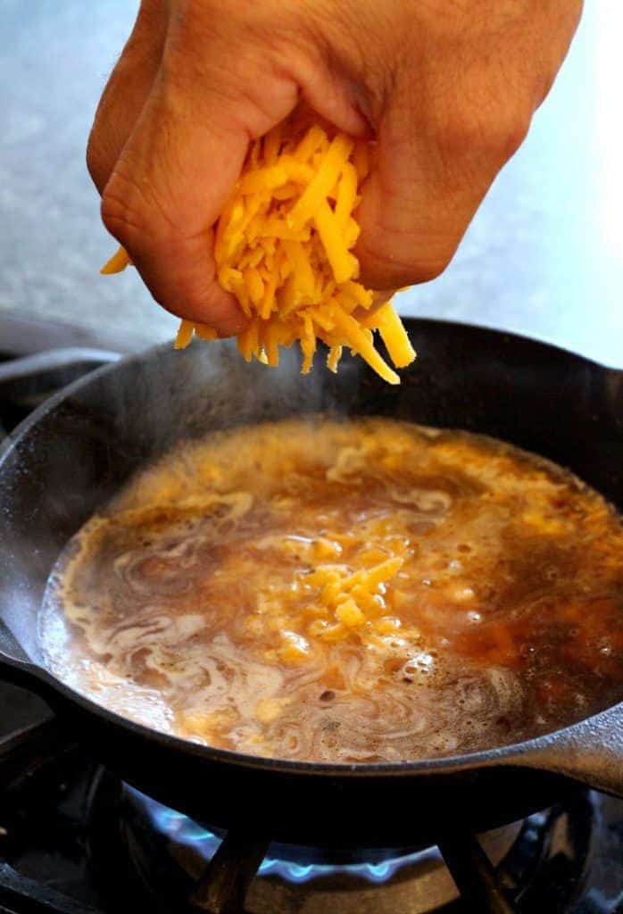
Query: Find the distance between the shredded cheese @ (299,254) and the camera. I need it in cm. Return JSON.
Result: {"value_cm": 51.6}
